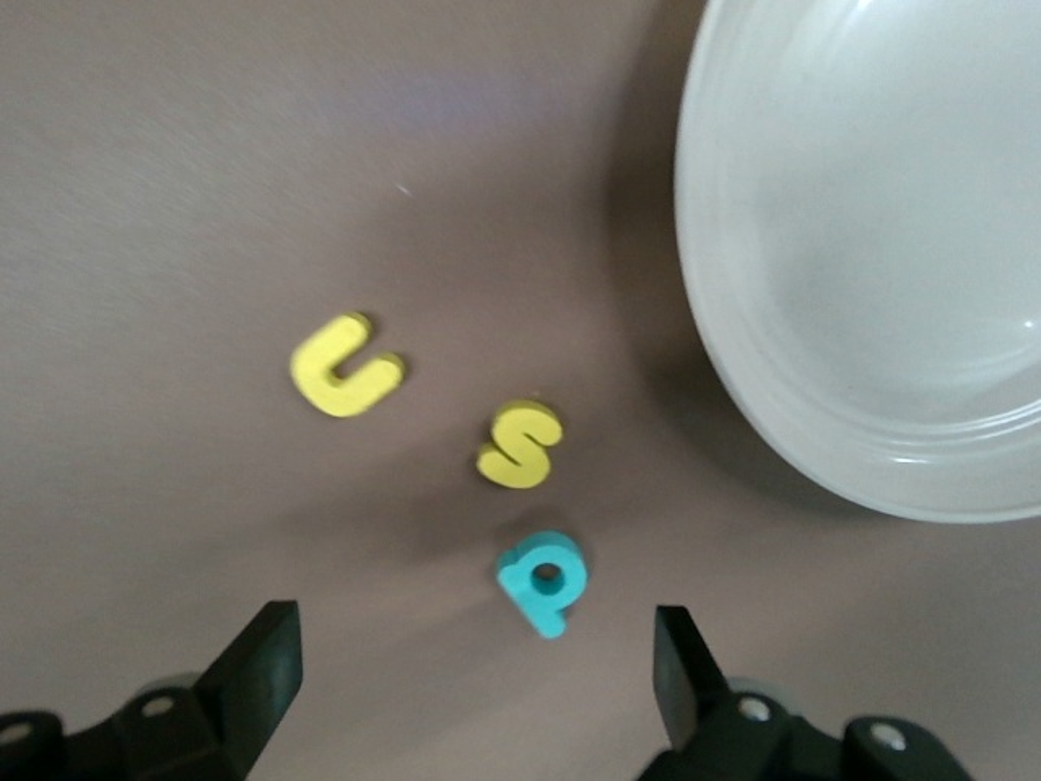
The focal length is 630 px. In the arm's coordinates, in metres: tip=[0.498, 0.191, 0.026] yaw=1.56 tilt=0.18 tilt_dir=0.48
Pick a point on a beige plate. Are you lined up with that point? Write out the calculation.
Beige plate: at (765, 326)
Going straight down, the gripper lands at: (479, 558)
Gap right in the image ~ 0.081 m
Gap up in the image ~ 0.072 m
Image right, in the arm's axes = (cos(yaw), sin(yaw)) = (cos(1.56), sin(1.56)) = (0.011, 1.000)
Image up, in the arm's axes = (-sin(yaw), cos(yaw)) = (-1.000, 0.011)
Move = gap right * image right + gap up * image up = 0.081 * (0.011, 1.000) + 0.072 * (-1.000, 0.011) = (-0.071, 0.082) m
Goal = tip + move = (0.498, 0.191) + (-0.071, 0.082) = (0.427, 0.273) m
Length of the move = sqrt((-0.071)**2 + 0.082**2) = 0.108 m
Lined up (within 0.02 m)? 0.108 >= 0.02, so no
